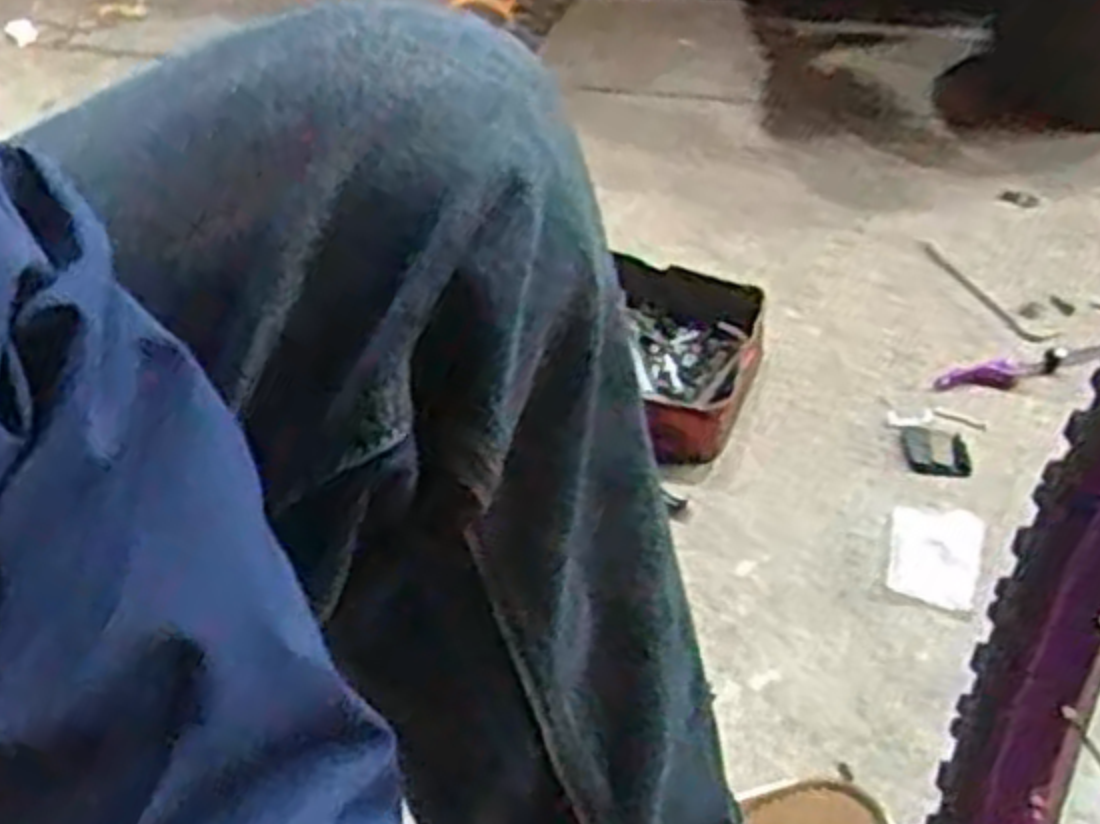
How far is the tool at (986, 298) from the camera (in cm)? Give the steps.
Edges: (919, 246), (1051, 344)
Real size across the line of sight ≈ 13.1 cm
Size in the image = √((1051 − 919)² + (344 − 246)²) = 164 px
Focal length ≈ 1270 px
Depth = focal length × real size / size in the image = 1270 × 13.1 / 164 = 101.4 cm
